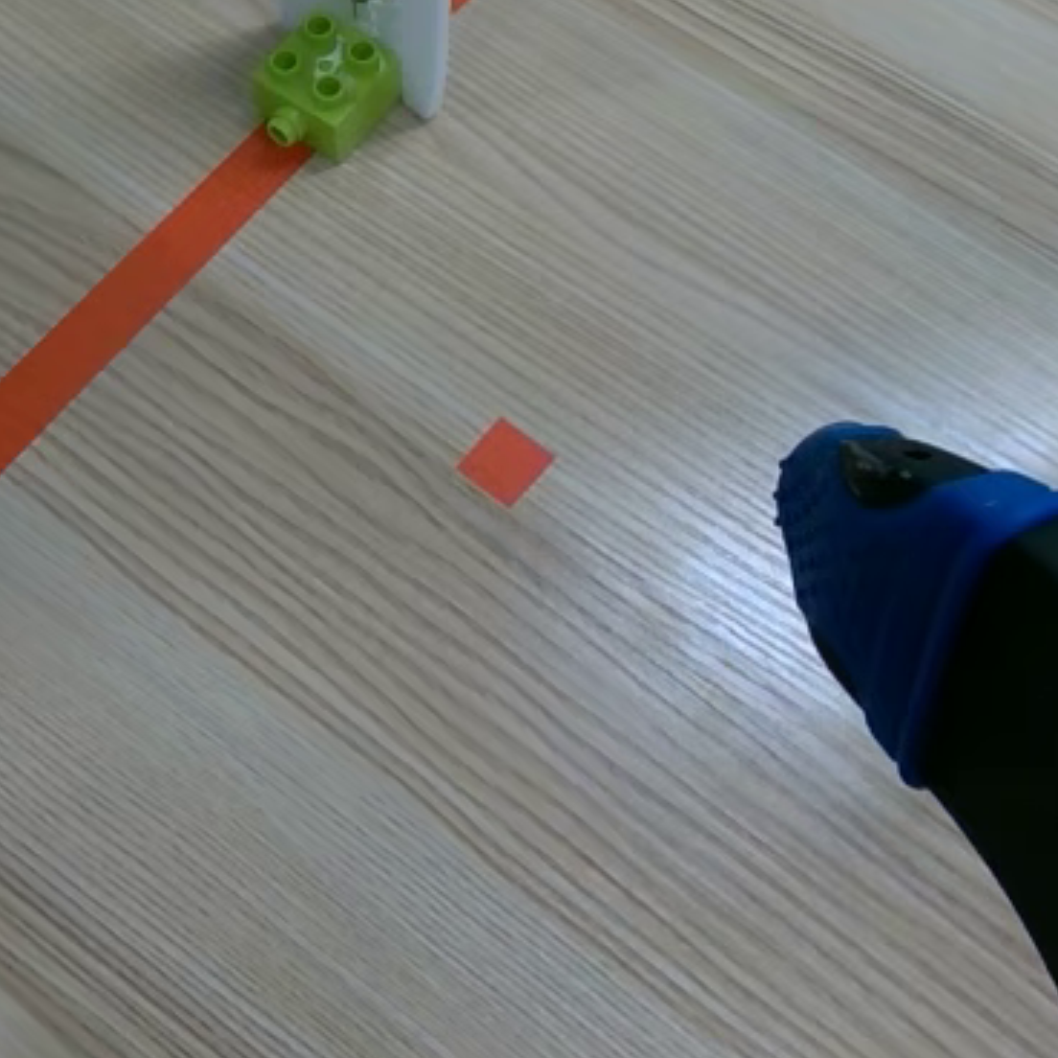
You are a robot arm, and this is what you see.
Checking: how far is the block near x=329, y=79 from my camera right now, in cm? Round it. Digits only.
34
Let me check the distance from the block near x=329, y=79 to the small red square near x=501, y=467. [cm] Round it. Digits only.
13
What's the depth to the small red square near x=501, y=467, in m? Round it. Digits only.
0.32
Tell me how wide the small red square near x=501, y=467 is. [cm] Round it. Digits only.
2
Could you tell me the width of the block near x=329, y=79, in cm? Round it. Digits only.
4
